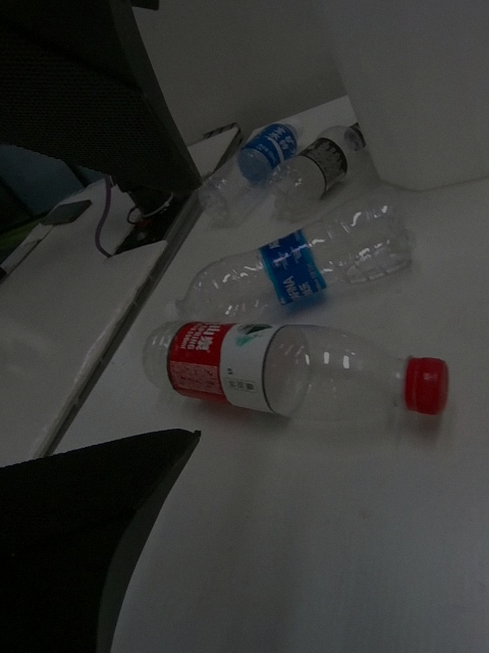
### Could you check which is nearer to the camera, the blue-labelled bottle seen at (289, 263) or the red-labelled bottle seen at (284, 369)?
The red-labelled bottle.

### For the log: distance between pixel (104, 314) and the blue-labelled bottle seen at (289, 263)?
Approx. 299 mm.

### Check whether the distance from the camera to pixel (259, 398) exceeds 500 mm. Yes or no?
No.

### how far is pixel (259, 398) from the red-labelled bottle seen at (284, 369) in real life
Approx. 28 mm.

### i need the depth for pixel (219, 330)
Approx. 293 mm.

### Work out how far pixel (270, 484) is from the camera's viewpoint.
Approx. 263 mm.

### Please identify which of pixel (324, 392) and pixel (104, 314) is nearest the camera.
Pixel (324, 392).

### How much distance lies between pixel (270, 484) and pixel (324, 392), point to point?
Approx. 73 mm.

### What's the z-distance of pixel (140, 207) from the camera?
Approx. 669 mm.

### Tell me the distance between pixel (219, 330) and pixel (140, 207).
Approx. 453 mm.

